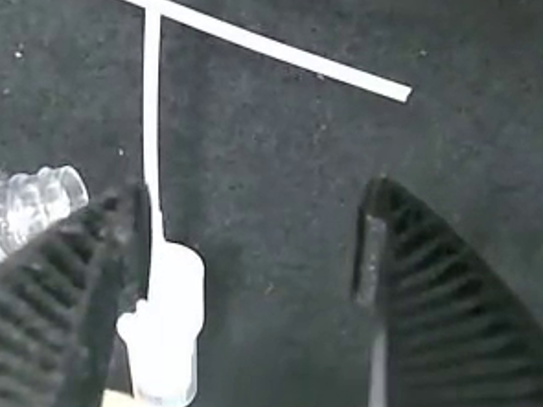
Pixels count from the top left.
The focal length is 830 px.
* **estimated depth of pixel x=258, y=34 (m):** 0.188
* **measured distance pixel x=315, y=262 to pixel x=313, y=383 (m):** 0.041
* **pixel x=507, y=196/pixel x=116, y=304 farther from lens:** pixel x=507, y=196
